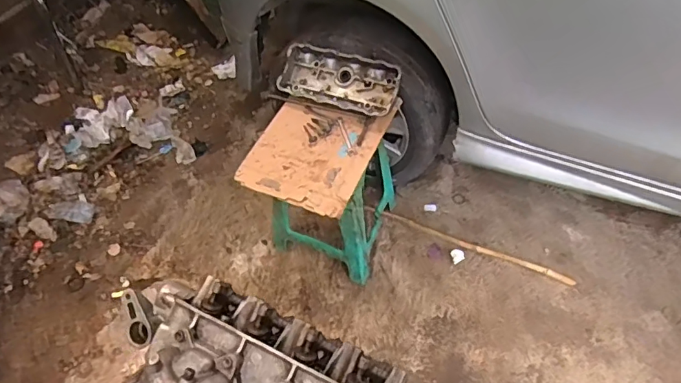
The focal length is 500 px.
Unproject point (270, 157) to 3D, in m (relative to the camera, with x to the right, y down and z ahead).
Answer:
(-0.175, -0.084, 1.231)

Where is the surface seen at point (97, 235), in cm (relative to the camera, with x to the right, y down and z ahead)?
(-77.6, 14.2, 158.8)

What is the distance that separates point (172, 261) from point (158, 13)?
1043 millimetres

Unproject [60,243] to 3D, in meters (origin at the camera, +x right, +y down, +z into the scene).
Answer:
(-0.882, 0.164, 1.563)

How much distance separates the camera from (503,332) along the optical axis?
1.418 metres

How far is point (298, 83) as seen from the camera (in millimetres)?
1343

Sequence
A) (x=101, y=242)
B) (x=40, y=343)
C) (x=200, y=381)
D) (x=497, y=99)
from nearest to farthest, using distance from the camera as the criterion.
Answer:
1. (x=200, y=381)
2. (x=497, y=99)
3. (x=40, y=343)
4. (x=101, y=242)

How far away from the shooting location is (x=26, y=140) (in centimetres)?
166.2

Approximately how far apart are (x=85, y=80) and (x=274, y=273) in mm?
1014

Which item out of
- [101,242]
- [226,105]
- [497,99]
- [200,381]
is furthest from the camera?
[226,105]

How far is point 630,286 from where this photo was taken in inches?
58.79

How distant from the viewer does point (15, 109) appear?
1663mm

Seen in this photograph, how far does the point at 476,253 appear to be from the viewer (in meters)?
1.548

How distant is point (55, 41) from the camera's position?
5.250 ft

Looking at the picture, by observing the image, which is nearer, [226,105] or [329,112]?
[329,112]

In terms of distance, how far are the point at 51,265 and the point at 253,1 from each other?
1.006 metres

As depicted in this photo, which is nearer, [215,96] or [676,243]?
[676,243]

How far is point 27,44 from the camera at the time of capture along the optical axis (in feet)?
5.503

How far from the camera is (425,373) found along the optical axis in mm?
1365

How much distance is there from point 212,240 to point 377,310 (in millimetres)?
571

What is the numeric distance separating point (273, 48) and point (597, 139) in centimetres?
119.2

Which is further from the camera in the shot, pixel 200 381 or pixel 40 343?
pixel 40 343

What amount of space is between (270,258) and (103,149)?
28.16 inches
